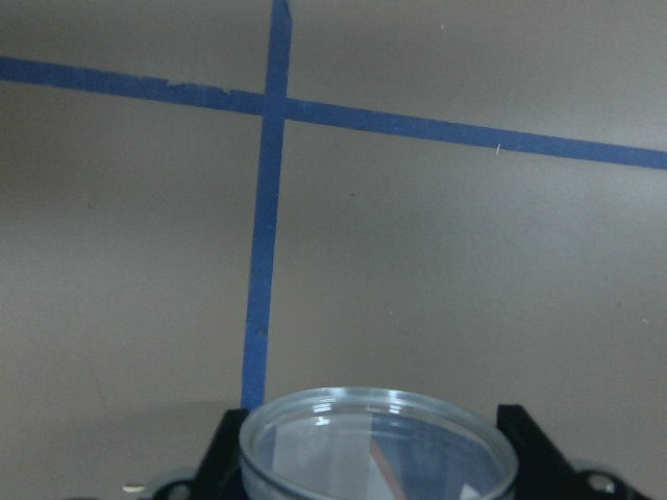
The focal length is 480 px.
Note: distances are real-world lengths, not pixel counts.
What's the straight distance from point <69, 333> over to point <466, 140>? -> roughly 198 millimetres
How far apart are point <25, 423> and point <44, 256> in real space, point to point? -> roughly 67 millimetres
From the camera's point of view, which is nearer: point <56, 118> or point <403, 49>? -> point <56, 118>
